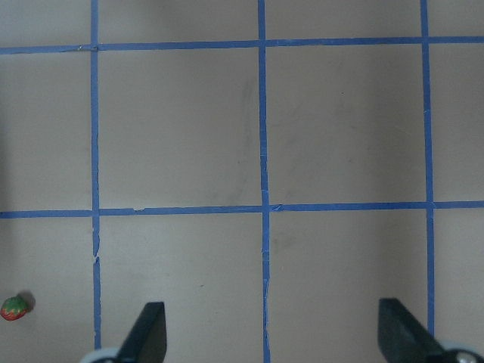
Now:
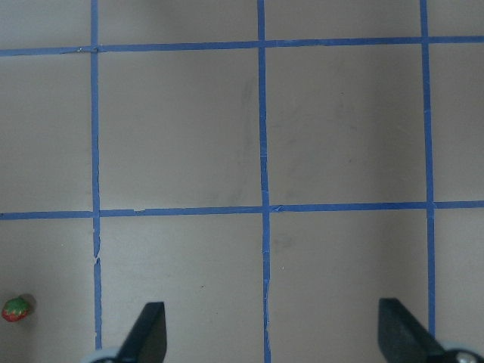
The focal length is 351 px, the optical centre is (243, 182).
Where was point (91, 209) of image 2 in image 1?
[90, 208]
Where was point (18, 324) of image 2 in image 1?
[17, 323]
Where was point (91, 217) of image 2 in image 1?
[91, 216]
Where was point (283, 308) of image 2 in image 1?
[283, 307]
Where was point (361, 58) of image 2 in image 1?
[362, 58]
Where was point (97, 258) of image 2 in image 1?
[96, 257]
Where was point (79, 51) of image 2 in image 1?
[79, 49]
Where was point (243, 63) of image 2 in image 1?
[244, 62]
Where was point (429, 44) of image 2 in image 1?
[430, 45]
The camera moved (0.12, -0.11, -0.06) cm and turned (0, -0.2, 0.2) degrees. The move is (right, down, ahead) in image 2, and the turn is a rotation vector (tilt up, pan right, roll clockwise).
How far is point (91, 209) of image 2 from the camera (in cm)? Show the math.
Same point in image 1: (90, 208)
Lens distortion: small
Without the rotation = (90, 208) rotated by (0, 0.2, -0.2) degrees = (92, 208)
Disparity in x = 92 − 91 = 1 px, too small to triangulate
Estimated depth ≈ 50.6 cm
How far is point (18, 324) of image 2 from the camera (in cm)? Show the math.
Same point in image 1: (17, 323)
Lens distortion: small
Without the rotation = (17, 323) rotated by (0, 0.2, -0.2) degrees = (19, 323)
Disparity in x = 19 − 18 = 1 px, too small to triangulate
Estimated depth ≈ 50.7 cm
